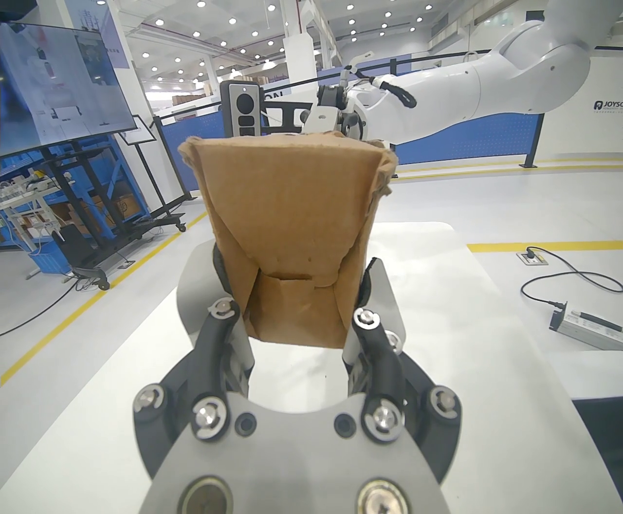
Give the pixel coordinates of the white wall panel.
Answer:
[603, 128]

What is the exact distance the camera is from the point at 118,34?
2.324 meters

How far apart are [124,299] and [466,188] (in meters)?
3.030

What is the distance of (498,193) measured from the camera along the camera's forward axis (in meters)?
1.935

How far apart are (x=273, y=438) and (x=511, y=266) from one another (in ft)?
5.366

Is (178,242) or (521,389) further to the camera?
(178,242)

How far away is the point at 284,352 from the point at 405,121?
0.350 metres

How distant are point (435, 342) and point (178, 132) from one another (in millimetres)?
3684

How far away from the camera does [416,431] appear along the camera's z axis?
0.216ft

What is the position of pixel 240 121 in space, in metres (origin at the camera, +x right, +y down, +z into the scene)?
(-0.059, -0.146, 0.238)

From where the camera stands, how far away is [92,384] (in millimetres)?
309

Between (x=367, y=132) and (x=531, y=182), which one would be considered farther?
(x=531, y=182)

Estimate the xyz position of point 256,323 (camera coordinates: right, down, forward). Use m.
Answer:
(-0.022, 0.033, 0.124)

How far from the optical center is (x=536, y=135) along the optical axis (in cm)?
213.2

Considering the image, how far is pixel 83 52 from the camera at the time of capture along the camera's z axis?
1.632 m

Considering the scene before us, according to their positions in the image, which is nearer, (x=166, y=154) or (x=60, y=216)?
(x=60, y=216)

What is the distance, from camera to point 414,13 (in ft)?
15.259

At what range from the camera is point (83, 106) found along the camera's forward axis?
66.10 inches

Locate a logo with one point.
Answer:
(598, 104)
